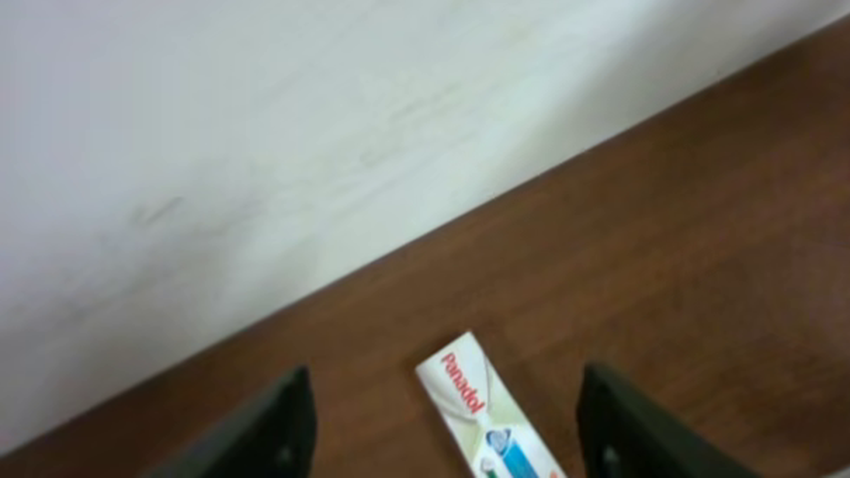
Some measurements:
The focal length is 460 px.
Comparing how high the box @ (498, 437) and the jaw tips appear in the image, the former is lower.
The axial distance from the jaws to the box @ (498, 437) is 14.6 cm.
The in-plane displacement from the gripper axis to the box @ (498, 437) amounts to 3.2 cm to the right and 19.6 cm down.
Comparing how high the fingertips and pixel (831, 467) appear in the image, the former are higher.
